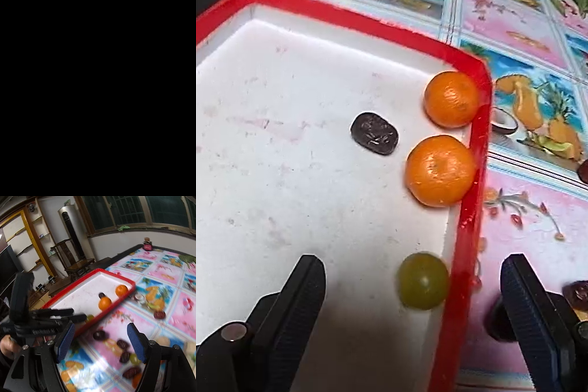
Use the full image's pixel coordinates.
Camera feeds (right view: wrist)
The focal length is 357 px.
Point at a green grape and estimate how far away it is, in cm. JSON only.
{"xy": [423, 280], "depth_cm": 14.5}
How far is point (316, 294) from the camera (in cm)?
10.1
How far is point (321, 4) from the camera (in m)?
0.242
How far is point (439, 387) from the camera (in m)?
0.117
